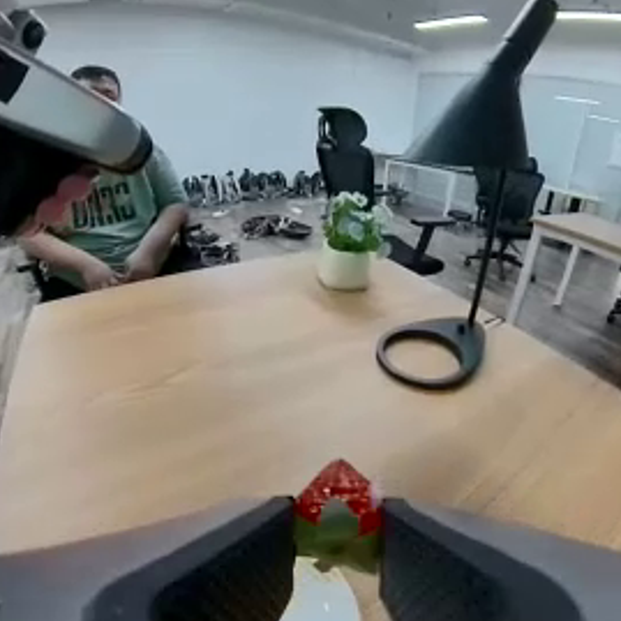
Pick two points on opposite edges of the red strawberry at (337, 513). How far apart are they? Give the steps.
Actual size ~ 3.1 cm
Edges: (333, 563), (343, 459)
Apparent size = sqrt((343 - 333)**2 + (563 - 459)**2) = 104 px
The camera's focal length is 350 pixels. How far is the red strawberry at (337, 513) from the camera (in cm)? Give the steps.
Distance from the camera = focal length * actual size / apparent size = 350 * 3.1 / 104 = 10.4 cm
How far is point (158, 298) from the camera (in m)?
0.616
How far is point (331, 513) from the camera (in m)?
0.092
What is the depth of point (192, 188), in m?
4.522
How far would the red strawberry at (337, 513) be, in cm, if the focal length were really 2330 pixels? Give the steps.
Distance from the camera = focal length * actual size / apparent size = 2330 * 3.1 / 104 = 69.5 cm
